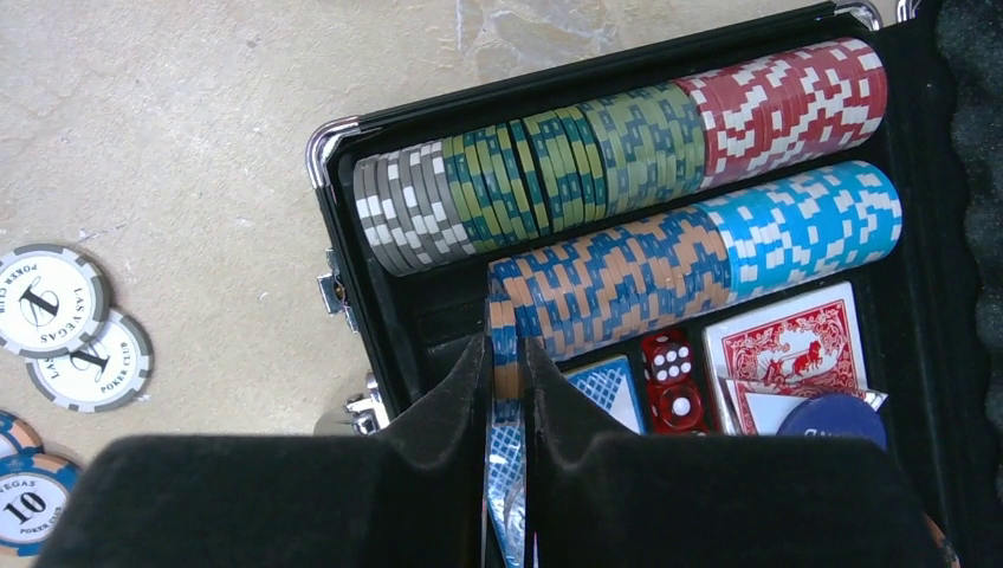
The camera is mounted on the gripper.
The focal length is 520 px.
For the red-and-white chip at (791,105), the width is 3.7cm.
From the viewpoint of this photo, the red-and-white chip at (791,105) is 16.7cm away.
